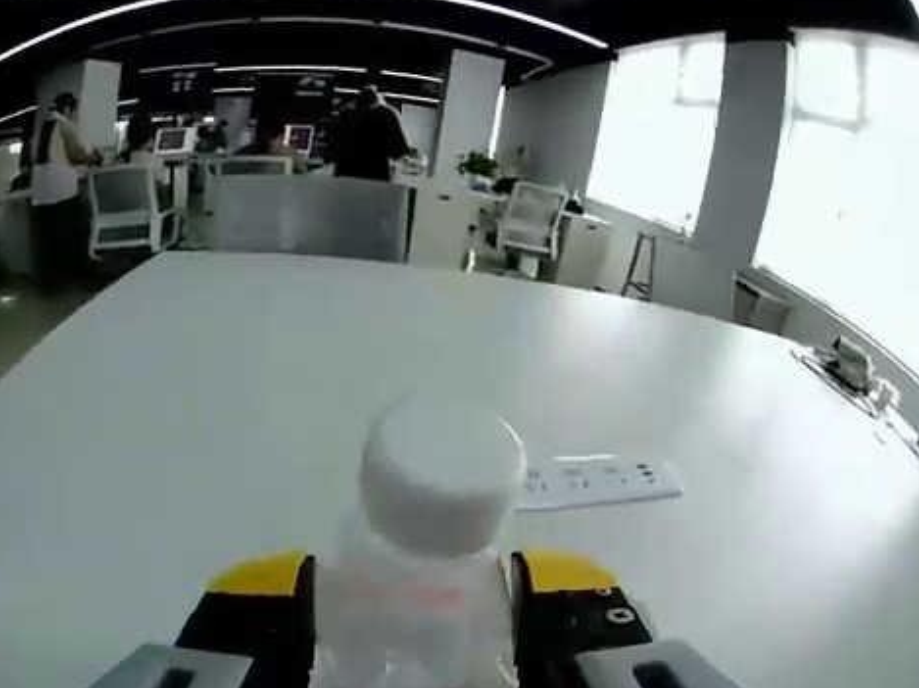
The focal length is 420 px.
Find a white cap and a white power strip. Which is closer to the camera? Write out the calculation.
White cap: at (443, 465), depth ≈ 7.2 cm
White power strip: at (600, 481), depth ≈ 33.1 cm
Compare the depths: 7.2 < 33.1
Closer: white cap
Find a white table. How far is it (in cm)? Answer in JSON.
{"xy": [245, 398], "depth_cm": 36.3}
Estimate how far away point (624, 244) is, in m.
3.157
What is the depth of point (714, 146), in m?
2.046
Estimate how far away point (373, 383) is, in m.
0.418
